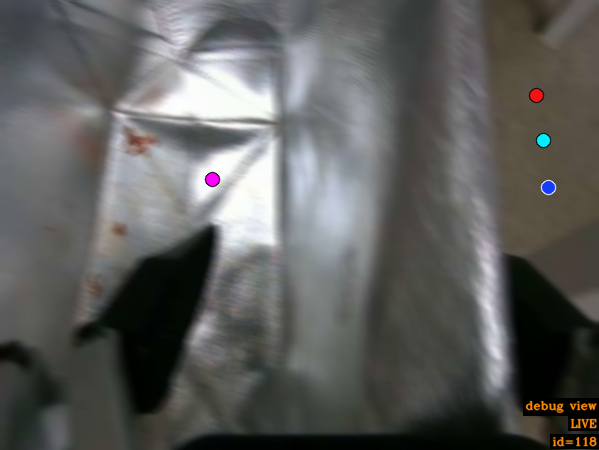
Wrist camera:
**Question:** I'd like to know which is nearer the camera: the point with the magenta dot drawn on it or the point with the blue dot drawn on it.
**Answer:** The point with the magenta dot drawn on it.

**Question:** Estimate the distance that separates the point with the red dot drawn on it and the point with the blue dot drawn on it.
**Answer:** 5.1 inches.

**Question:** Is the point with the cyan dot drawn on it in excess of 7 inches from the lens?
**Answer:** Yep.

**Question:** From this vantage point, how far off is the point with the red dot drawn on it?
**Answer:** 18.3 inches.

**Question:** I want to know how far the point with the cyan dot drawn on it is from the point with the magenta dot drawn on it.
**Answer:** 18.4 inches.

